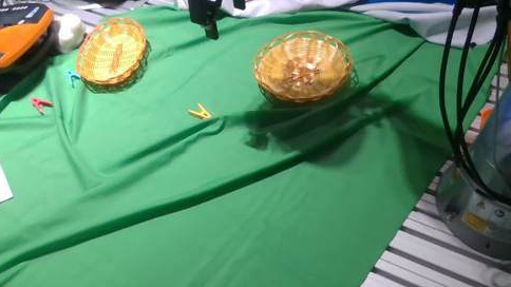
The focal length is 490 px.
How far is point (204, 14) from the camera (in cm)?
74.5
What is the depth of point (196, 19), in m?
0.757
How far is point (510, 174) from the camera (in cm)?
66.2
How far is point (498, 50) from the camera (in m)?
0.540
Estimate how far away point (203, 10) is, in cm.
73.9
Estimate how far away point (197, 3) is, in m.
0.734
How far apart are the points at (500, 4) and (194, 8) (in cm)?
43.6
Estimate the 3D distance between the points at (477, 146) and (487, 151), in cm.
2.0
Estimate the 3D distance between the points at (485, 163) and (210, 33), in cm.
46.5
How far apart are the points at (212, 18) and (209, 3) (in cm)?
2.3
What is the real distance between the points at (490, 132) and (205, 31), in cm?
46.4
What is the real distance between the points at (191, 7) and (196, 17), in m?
0.018
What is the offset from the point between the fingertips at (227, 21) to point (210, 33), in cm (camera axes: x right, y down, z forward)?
-2.1, 2.9, -4.7
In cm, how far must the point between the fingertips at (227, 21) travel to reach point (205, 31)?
5.9
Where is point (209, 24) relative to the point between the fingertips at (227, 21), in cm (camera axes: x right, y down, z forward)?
-2.1, 1.8, -6.0
